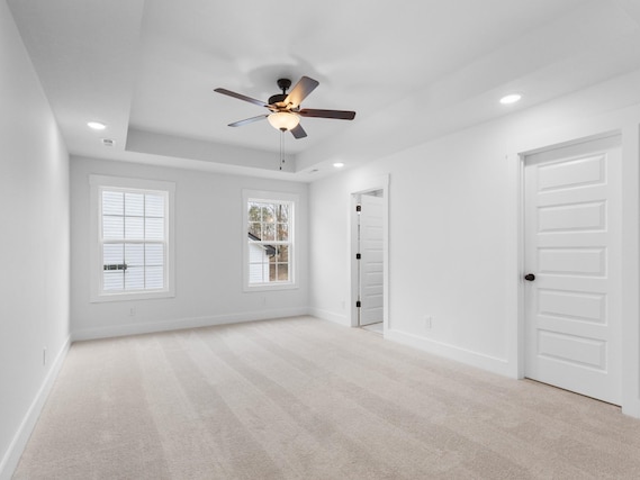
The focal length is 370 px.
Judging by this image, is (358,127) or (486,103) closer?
(486,103)

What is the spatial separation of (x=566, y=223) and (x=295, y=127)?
2.54 metres

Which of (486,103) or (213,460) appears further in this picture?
(486,103)

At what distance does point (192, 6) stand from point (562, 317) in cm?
371

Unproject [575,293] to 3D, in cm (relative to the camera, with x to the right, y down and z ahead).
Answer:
(212, 45, 311)

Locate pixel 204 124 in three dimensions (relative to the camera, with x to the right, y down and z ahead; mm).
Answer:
(-1426, -1423, 4459)

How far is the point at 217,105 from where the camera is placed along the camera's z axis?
389cm

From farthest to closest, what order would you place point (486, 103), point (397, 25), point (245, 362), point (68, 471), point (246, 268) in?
point (246, 268) → point (245, 362) → point (486, 103) → point (397, 25) → point (68, 471)

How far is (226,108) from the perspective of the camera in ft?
13.1

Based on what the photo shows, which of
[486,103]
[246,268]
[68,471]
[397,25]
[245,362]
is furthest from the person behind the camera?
[246,268]

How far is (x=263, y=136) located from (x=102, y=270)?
2.88 m

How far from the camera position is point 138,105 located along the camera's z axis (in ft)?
12.6

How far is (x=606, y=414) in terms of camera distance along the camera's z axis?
106 inches

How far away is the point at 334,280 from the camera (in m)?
6.08

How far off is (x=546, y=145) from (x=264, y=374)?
10.7ft

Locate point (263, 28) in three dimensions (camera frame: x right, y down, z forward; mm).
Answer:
(-399, -1493, 2576)

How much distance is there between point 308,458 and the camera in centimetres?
213

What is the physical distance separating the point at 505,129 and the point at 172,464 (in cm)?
379

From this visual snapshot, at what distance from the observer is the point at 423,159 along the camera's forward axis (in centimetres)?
442

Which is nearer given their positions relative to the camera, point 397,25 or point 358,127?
point 397,25

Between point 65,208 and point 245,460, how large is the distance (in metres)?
3.76

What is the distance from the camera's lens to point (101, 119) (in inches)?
136

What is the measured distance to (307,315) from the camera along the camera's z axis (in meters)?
6.61
